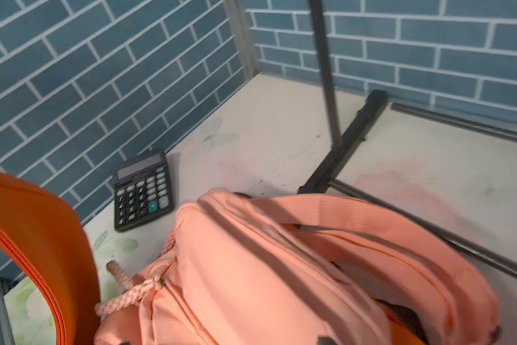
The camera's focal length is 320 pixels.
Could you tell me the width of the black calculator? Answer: 11.7cm.
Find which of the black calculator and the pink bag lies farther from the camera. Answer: The black calculator.
